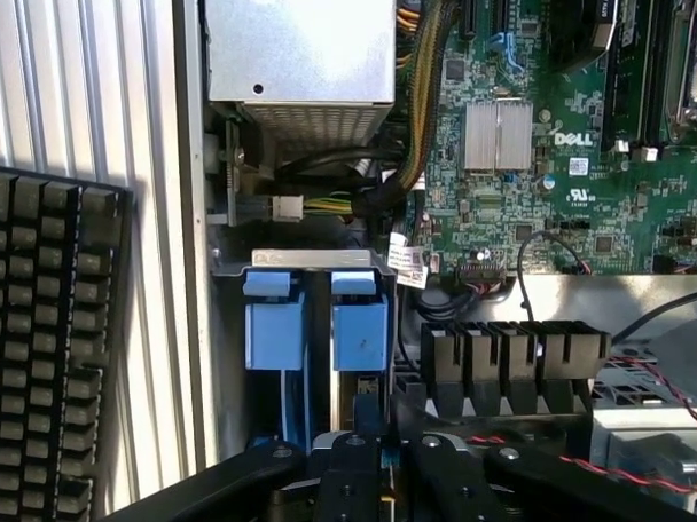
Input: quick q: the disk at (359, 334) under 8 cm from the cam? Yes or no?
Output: No
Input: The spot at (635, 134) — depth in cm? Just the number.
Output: 28.1
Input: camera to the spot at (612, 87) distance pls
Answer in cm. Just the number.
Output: 29.6
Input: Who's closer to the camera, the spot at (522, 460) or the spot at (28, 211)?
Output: spot at (522, 460)
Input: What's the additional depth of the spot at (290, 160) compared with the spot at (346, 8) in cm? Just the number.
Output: 9.7
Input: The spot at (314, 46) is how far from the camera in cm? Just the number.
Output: 15.1
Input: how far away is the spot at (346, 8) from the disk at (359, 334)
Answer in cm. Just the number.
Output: 11.5
